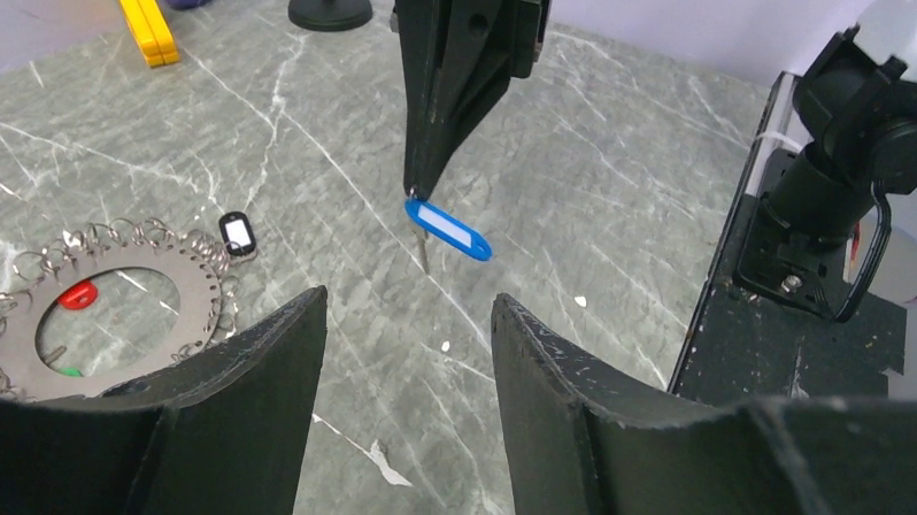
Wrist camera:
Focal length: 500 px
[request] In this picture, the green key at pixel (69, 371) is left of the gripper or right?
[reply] left
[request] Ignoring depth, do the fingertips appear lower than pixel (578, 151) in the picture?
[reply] yes
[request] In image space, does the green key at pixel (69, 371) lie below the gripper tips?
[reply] yes
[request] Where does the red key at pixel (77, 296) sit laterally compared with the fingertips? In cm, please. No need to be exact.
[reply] left: 24 centimeters
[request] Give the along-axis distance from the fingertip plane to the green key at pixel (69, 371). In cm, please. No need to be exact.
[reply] approx. 5 centimeters
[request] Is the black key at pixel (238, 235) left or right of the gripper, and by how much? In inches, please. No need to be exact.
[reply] left: 6 inches
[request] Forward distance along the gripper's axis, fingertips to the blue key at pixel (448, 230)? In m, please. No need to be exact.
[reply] approx. 0.07 meters
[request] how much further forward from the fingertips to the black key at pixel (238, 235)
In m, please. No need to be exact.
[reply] approx. 0.16 meters
